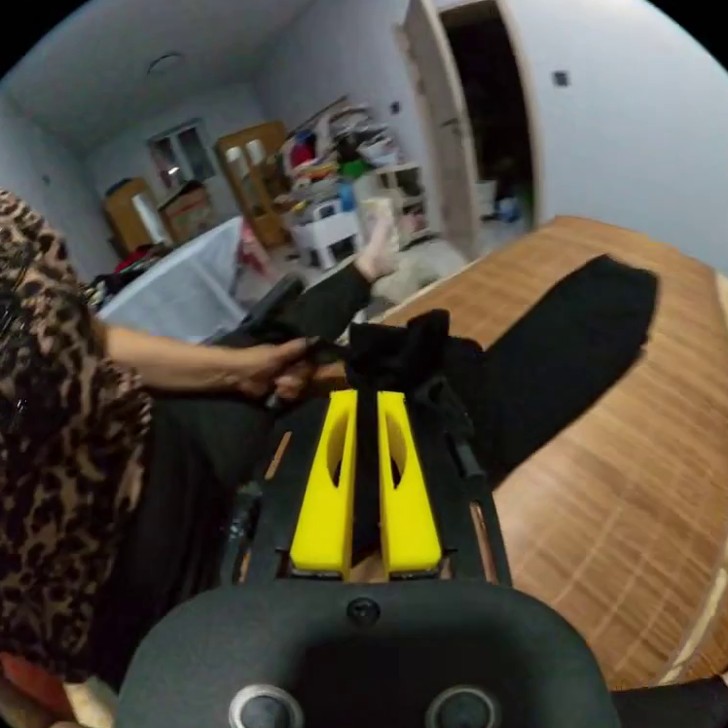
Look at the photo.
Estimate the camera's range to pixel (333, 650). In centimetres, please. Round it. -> I'd say 3 cm.
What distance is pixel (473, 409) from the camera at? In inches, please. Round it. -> It's about 15 in away.
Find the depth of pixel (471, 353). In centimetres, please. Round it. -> Looks like 46 cm.
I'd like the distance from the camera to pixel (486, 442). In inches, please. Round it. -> It's 14 in away.
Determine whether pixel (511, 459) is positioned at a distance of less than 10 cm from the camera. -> nope
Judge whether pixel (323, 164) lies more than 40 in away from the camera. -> yep
